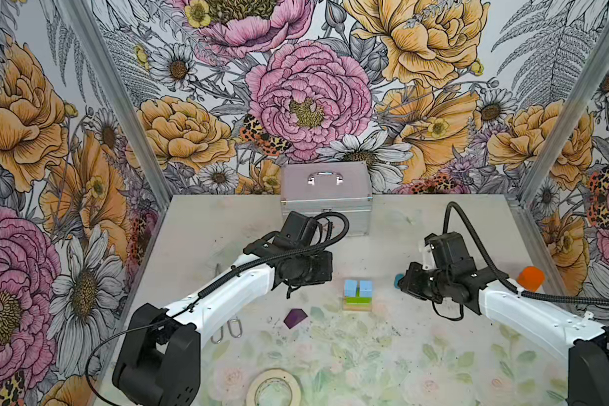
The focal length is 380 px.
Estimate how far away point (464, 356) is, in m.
0.91
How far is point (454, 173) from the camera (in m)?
1.21
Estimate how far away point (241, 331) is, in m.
0.93
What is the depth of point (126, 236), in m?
1.03
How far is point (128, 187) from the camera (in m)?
1.04
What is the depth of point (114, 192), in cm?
97.3
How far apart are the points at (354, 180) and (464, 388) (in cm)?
58.9
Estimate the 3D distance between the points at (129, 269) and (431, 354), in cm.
83.4
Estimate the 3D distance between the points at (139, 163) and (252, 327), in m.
0.59
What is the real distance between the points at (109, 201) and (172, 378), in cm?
67.1
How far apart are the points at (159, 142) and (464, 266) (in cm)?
90.5
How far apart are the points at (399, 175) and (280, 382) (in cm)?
72.1
